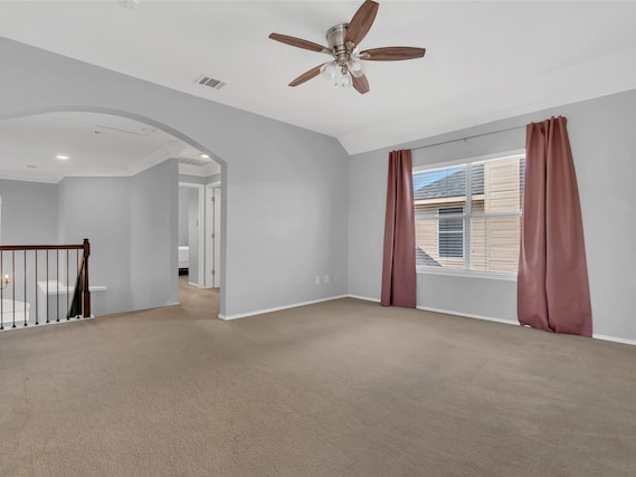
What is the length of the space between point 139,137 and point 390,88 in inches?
162

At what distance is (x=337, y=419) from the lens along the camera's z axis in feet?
6.49

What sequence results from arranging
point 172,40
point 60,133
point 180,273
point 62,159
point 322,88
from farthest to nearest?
point 180,273 → point 62,159 → point 60,133 → point 322,88 → point 172,40

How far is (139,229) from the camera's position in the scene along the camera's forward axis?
22.2ft

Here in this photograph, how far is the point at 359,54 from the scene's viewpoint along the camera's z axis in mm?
2668

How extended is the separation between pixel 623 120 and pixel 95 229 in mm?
9454

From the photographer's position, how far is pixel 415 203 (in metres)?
5.15

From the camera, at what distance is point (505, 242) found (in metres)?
4.28

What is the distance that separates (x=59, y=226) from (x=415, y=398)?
949cm

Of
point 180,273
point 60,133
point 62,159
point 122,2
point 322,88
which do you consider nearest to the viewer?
point 122,2

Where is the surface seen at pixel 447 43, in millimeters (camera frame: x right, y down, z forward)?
(1182, -1790, 2957)

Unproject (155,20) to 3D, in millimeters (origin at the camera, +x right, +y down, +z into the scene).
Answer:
(-1322, -1774, 2566)

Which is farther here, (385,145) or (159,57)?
(385,145)

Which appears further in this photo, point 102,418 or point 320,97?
point 320,97

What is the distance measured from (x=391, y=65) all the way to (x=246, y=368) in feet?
10.7

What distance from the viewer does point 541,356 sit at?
305 centimetres

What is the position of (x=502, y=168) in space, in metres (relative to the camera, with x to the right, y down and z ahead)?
(2.45, -0.94, 4.32)

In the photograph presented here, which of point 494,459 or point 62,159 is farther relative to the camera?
point 62,159

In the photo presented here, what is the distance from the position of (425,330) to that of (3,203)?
999cm

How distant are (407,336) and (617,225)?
8.25 ft

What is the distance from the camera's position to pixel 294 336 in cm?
359

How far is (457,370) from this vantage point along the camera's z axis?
108 inches

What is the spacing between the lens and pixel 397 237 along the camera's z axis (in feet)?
16.9
